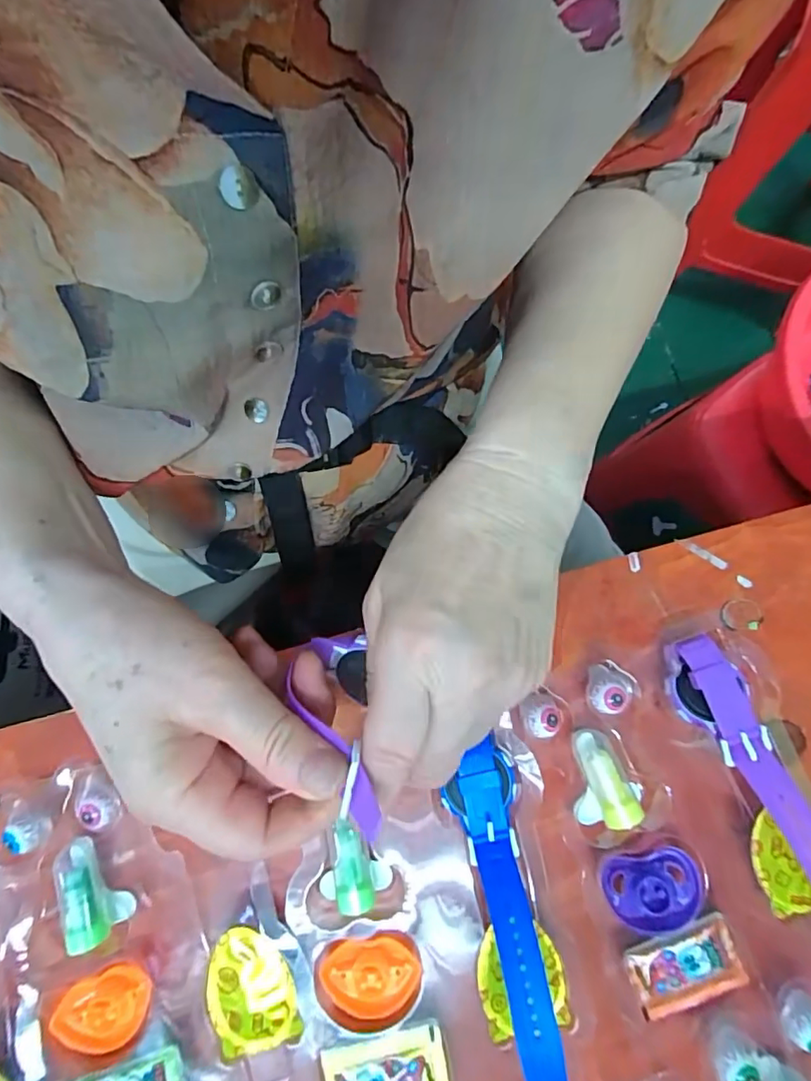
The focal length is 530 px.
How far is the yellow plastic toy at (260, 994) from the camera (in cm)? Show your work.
Edges: (232, 926), (268, 1051)
True size ≈ 6.1 cm
Size in the image = √((268 − 232)² + (1051 − 926)²) = 130 px
Depth = focal length × true size ÷ size in the image = 530 × 6.1 ÷ 130 = 24.9 cm
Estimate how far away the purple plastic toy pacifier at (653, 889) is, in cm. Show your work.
Edges: (602, 889), (706, 889)
True size ≈ 5.0 cm
Size in the image = 706 − 602 = 104 px
Depth = focal length × true size ÷ size in the image = 530 × 5.0 ÷ 104 = 25.5 cm
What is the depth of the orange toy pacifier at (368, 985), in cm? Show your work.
Edges: (314, 973), (423, 973)
True size ≈ 5.1 cm
Size in the image = 423 − 314 = 109 px
Depth = focal length × true size ÷ size in the image = 530 × 5.1 ÷ 109 = 24.8 cm
